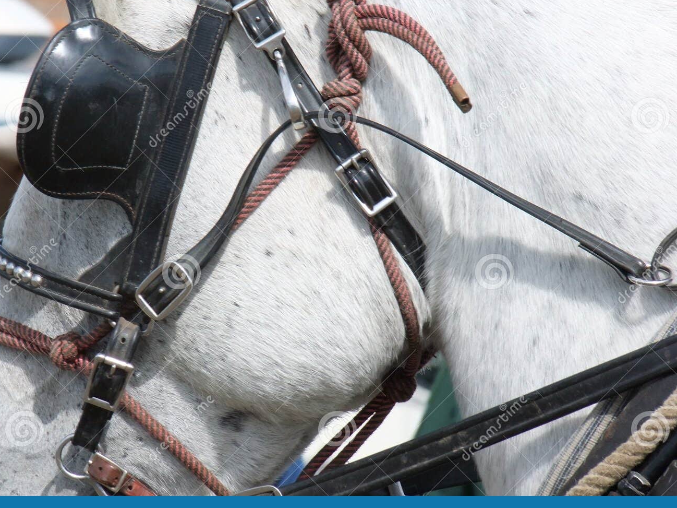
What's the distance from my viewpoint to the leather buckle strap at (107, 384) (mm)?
998 mm, roughly.
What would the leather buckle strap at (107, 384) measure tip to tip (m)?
Maybe 0.11 m.
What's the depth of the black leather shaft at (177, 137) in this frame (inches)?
The camera is 38 in from the black leather shaft at (177, 137).
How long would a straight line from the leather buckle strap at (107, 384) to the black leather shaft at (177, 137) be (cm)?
Just about 20 cm.
